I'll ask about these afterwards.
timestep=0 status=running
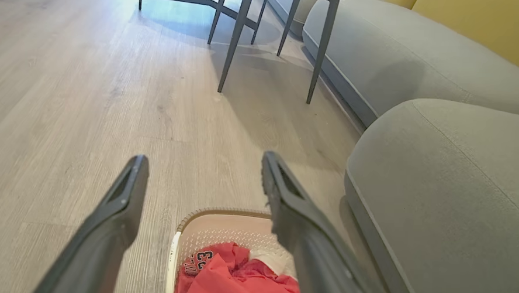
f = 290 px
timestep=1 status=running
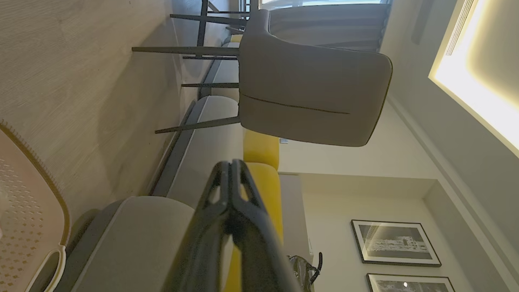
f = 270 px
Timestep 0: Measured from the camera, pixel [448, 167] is 0.55m away.
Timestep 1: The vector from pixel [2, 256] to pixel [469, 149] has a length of 3.30m.
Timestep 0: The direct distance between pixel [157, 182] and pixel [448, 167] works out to 0.61m.
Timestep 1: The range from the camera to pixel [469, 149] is 2.63m.
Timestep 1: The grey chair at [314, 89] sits 0.97m from the camera.
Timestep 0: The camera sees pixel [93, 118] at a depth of 0.80m.
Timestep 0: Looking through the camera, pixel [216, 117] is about 0.99m away.
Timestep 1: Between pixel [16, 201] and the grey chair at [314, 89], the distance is 0.88m.
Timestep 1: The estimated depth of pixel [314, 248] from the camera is 2.49m.
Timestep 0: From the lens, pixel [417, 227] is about 0.57m away.
